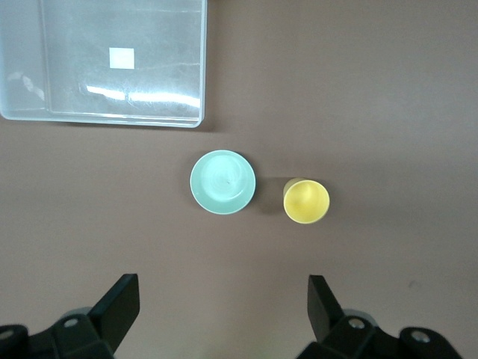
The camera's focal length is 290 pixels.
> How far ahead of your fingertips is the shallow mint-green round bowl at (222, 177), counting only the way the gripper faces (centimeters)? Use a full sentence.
For the fingertips to be even with the shallow mint-green round bowl at (222, 177), the arm must advance 40.9 cm.
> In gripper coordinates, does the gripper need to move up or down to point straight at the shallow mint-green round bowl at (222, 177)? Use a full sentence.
For pointing at the shallow mint-green round bowl at (222, 177), the required vertical shift in the gripper's own frame is up.
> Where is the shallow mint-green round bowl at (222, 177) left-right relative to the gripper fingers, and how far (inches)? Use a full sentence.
The TCP must translate sideways to align with the shallow mint-green round bowl at (222, 177), by 1.0 in to the left.
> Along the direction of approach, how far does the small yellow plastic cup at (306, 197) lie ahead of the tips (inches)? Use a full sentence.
The small yellow plastic cup at (306, 197) lies ahead of the gripper tips, along the gripper axis, by 14.8 in.
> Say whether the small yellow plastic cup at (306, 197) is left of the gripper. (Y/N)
N
